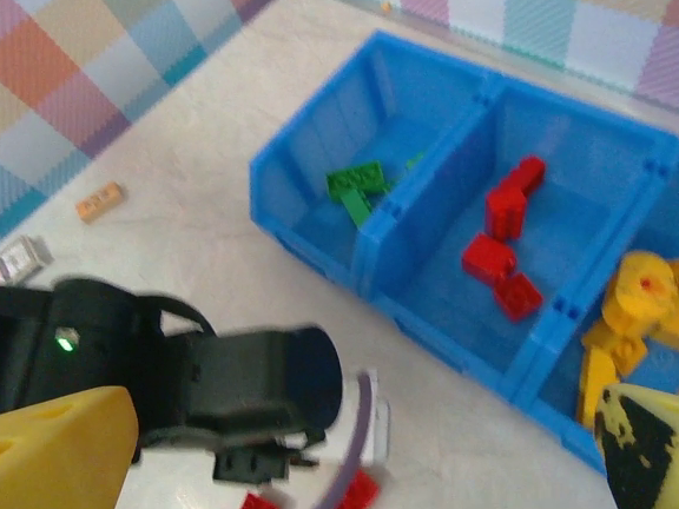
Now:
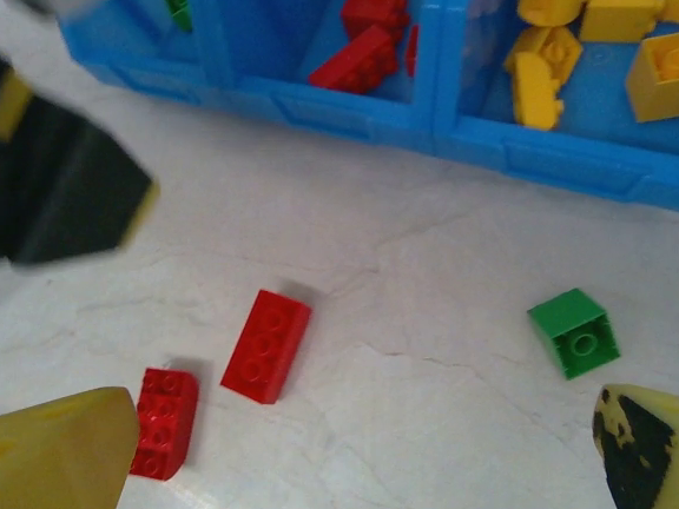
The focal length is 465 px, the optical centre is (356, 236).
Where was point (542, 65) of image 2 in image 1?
[610, 365]
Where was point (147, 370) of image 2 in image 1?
[248, 495]
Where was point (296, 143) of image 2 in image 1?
[400, 337]
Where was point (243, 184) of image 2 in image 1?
[351, 357]
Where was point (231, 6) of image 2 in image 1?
[386, 251]
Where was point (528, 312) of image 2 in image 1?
out of view
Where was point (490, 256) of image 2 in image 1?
[530, 499]
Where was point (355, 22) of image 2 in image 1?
[472, 265]
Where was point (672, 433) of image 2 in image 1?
on the gripper
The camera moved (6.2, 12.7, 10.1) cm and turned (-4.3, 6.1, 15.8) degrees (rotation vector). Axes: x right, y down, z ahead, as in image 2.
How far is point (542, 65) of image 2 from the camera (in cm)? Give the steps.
In image 1: (610, 365)
Lens distortion: small
Without the rotation = (610, 365) rotated by (4.3, -6.1, -15.8) degrees = (566, 261)
Parallax in y = 261 - 65 = 196 px
Pixels from centre = 261 - 236 = 25 px
Depth = (focal length * move down - pixels from centre * move ahead) / parallax = (465 * 12.7 - 25 * 10.1) / 196 = (5905.5 - 252.5) / 196 = 5653 / 196 = 28.8 cm
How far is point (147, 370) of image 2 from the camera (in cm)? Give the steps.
In image 1: (248, 495)
Lens distortion: small
Without the rotation = (248, 495) rotated by (4.3, -6.1, -15.8) degrees = (270, 482)
Parallax in x = 270 - 147 = 123 px
Pixels from centre = 270 - 356 = -86 px
Depth = (focal length * move right - pixels from centre * move ahead) / parallax = (465 * 6.2 - (-86) * 10.1) / 123 = (2883 - (-868.6)) / 123 = 3751.6 / 123 = 30.5 cm
